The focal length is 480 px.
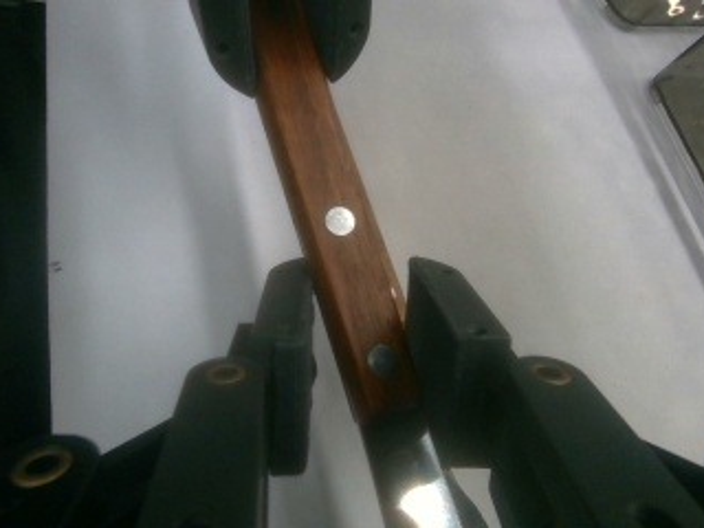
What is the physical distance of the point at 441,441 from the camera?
74 millimetres

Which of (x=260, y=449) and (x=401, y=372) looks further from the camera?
(x=401, y=372)

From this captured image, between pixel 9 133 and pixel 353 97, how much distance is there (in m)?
0.11

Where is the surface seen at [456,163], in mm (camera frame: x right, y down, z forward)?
(37, -36, 173)

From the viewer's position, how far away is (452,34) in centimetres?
19.7

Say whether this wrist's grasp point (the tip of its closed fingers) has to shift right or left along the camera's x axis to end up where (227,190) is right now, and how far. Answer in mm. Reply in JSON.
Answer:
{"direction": "left", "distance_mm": 38}

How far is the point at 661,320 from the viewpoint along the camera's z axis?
17.5cm

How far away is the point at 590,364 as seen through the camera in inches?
6.28

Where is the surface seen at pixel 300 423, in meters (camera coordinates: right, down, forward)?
(-0.008, 0.024, 0.071)

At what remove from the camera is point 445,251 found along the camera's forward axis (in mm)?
158

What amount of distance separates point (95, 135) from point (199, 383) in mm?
108

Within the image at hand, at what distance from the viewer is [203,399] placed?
58mm

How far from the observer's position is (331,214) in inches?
3.38

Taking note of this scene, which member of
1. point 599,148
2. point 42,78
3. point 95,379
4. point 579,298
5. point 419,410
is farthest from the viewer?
point 599,148

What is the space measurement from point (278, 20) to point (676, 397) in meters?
0.17

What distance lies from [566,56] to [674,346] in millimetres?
127

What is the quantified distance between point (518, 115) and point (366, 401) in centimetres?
15.2

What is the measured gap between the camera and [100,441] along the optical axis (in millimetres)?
109

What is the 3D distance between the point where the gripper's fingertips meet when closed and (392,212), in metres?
0.05

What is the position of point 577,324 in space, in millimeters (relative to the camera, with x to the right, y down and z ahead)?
(74, 20, 163)

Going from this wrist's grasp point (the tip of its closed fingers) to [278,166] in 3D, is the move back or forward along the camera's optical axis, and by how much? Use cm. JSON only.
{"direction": "back", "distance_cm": 2.3}

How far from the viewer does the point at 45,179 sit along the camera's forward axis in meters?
0.13

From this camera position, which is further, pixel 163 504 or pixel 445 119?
pixel 445 119

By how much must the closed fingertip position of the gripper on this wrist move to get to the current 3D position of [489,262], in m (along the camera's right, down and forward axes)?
(0.045, -0.009, 0.049)

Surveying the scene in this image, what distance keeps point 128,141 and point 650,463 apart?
0.469ft

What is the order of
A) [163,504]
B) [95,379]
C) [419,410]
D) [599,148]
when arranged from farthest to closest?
[599,148] > [95,379] > [419,410] > [163,504]
